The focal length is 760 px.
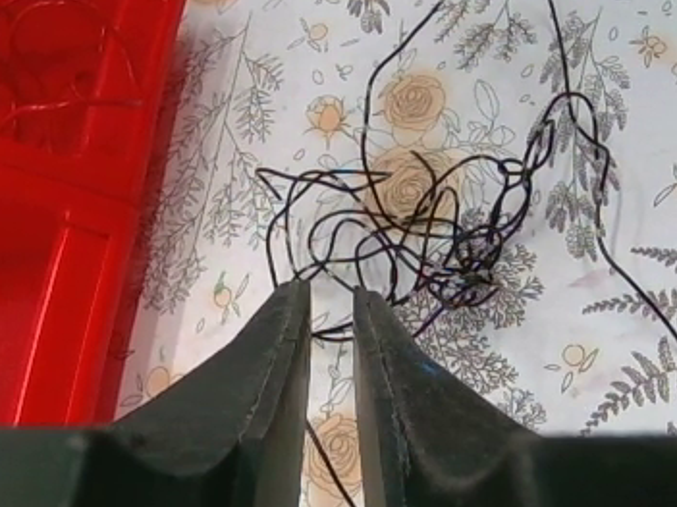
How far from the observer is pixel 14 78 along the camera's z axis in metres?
0.397

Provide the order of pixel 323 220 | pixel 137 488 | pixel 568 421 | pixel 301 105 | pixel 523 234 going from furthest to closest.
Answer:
pixel 301 105 > pixel 323 220 > pixel 523 234 > pixel 568 421 > pixel 137 488

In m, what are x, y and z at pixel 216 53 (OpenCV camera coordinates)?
(-0.059, -0.098, 0.365)

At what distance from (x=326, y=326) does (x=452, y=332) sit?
0.049 metres

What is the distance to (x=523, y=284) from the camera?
0.904 ft

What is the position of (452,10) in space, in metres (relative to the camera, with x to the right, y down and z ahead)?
(0.050, -0.108, 0.330)

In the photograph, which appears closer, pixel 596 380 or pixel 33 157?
pixel 596 380

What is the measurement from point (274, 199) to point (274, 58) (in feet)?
0.244

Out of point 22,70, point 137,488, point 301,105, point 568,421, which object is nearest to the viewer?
point 137,488

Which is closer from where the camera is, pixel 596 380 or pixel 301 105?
pixel 596 380

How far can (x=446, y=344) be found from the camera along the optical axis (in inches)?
10.90

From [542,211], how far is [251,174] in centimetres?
12.6

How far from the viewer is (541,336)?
0.876 ft

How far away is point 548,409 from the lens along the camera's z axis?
0.845 feet

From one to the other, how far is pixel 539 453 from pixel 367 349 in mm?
77

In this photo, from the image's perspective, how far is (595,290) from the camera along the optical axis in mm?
267

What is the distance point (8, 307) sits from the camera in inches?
13.54

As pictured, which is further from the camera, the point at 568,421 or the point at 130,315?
the point at 130,315

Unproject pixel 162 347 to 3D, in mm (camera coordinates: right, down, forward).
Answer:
(-72, 39, 314)

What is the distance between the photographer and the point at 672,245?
26.4 centimetres

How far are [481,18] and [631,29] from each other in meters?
0.063

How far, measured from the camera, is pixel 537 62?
0.307 metres

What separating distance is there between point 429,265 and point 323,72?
0.355 feet
